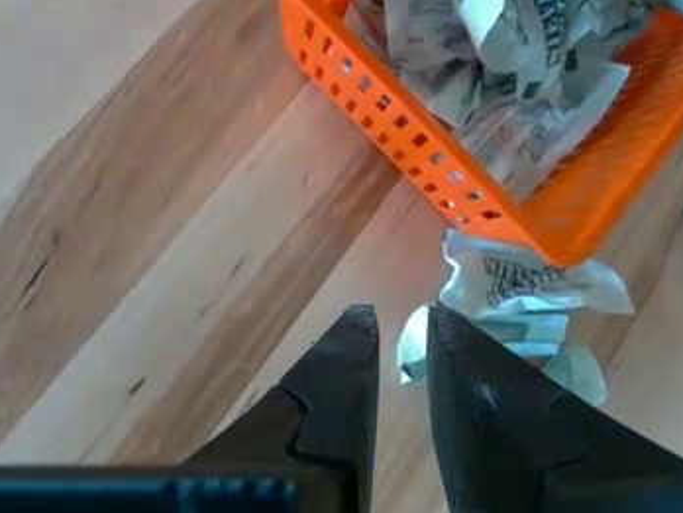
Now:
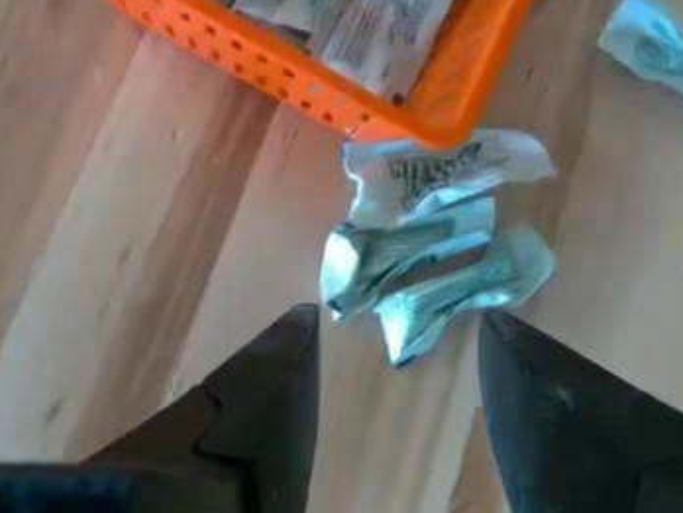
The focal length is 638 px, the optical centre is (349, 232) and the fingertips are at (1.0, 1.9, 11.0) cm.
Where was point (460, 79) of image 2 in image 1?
[583, 208]
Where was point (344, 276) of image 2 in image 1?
[421, 348]
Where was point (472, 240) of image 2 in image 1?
[541, 349]
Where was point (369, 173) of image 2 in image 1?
[466, 263]
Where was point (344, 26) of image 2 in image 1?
[481, 130]
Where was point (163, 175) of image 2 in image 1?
[289, 208]
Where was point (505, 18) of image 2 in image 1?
[640, 168]
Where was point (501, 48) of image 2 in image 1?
[629, 192]
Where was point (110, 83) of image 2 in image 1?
[268, 115]
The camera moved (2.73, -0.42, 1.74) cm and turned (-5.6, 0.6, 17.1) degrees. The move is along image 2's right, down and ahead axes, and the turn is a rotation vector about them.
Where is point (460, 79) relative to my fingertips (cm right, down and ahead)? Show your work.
Match in image 1: (583, 208)
Lens distortion: small
Corrected for the turn = (583, 208) rotated by (5.6, -0.6, -17.1) degrees = (552, 78)
Shift in x = 552 - 460 = 92 px
Pixels from centre = 552 - 349 = 203 px
Depth = (focal length × move right - pixels from centre × move ahead) / shift = (638 × 2.73 - 203 × 1.74) / 92 = (1741.74 - 353.22) / 92 = 1388.52 / 92 = 15.1 cm
Right of the camera = (x - centre x) × depth / focal length = (460 - 349) × 15.1 / 638 = 2.6 cm
Down from the camera = (y - centre y) × depth / focal length = (79 - 232) × 15.1 / 638 = -3.6 cm
From the fingertips = (right, down, depth) - fingertips = (2.6, -3.6, 15.1) - (1.0, 1.9, 11.0) = (1.6, -5.5, 4.1) cm
Would closing now pinch that exact spot? no
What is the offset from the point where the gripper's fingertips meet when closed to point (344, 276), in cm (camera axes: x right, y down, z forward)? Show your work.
Match in image 1: (421, 348)
Lens distortion: small
Corrected for the turn = (421, 348) rotated by (5.6, -0.6, -17.1) degrees = (435, 260)
Shift in x = 435 - 344 = 91 px
Pixels from centre = 435 - 349 = 86 px
Depth = (focal length × move right - pixels from centre × move ahead) / shift = (638 × 2.73 - 86 × 1.74) / 91 = (1741.74 - 149.64) / 91 = 1592.1 / 91 = 17.5 cm
Right of the camera = (x - centre x) × depth / focal length = (344 - 349) × 17.5 / 638 = -0.1 cm
Down from the camera = (y - centre y) × depth / focal length = (276 - 232) × 17.5 / 638 = 1.2 cm
From the fingertips = (right, down, depth) - fingertips = (-0.1, 1.2, 17.5) - (1.0, 1.9, 11.0) = (-1.1, -0.7, 6.5) cm
Would closing now pinch that exact spot? no
